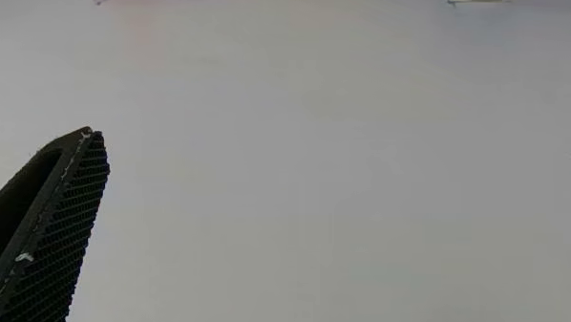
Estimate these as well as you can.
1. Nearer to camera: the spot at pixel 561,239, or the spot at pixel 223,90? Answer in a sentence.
Of the spot at pixel 561,239 and the spot at pixel 223,90, the shallower in depth is the spot at pixel 561,239.
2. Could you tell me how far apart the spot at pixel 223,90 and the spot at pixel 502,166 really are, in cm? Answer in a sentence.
Measured point to point, the spot at pixel 223,90 and the spot at pixel 502,166 are 18.3 centimeters apart.
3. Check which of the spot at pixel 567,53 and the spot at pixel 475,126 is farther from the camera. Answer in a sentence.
From the camera's viewpoint, the farther of the spot at pixel 567,53 and the spot at pixel 475,126 is the spot at pixel 567,53.
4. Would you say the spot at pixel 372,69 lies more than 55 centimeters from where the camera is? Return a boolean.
false
